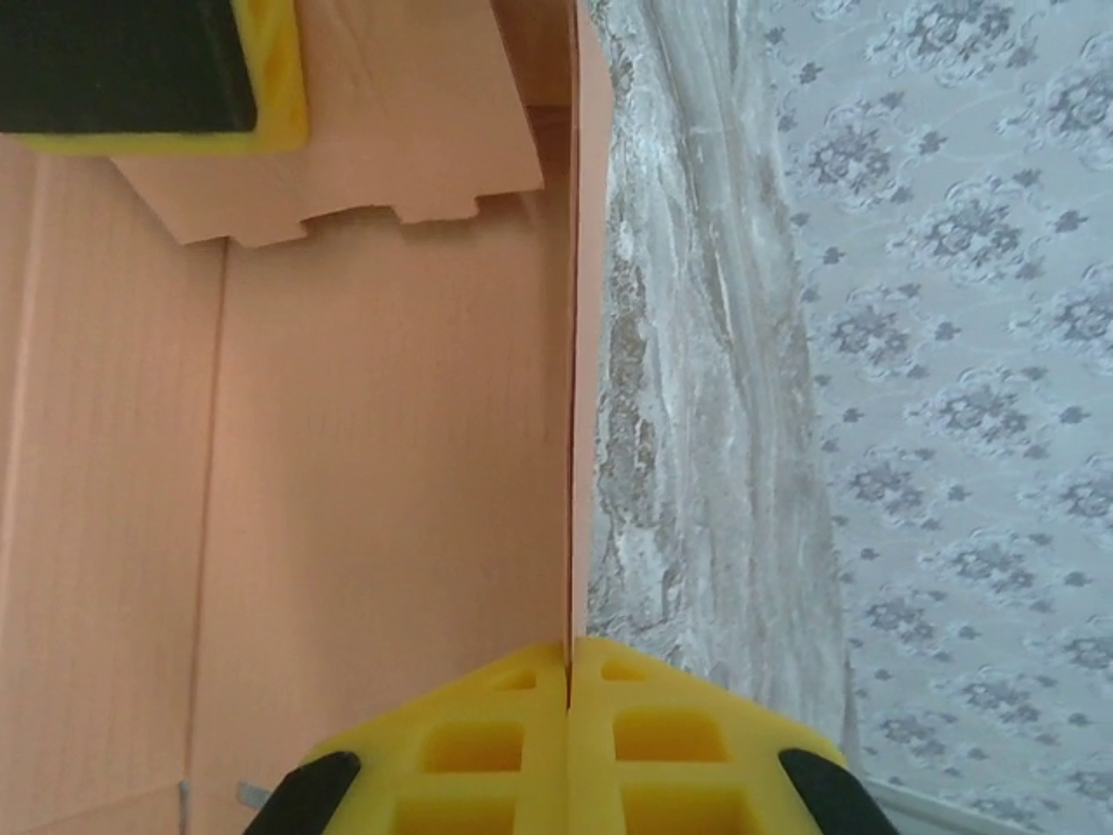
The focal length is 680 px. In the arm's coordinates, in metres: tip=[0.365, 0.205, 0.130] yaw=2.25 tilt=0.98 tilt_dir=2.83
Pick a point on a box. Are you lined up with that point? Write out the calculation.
Box: pixel (296, 461)
Spot straight below the gripper: (268, 596)
Error right in the image ≈ 0.004 m
Error up in the image ≈ 0.029 m
Image right, in the arm's axes = (cos(yaw), sin(yaw)) = (cos(2.25), sin(2.25)) = (-0.628, 0.778)
Image up, in the arm's axes = (-sin(yaw), cos(yaw)) = (-0.778, -0.628)
Move = error right × image right + error up × image up = 0.004 × (-0.628, 0.778) + 0.029 × (-0.778, -0.628) = (-0.025, -0.015) m
New position = tip + move = (0.365, 0.205) + (-0.025, -0.015) = (0.340, 0.190) m
Length of the move = √((-0.025)² + (-0.015)²) = 0.029 m
Lined up (within 0.02 m)? 0.029 ≥ 0.02, so no
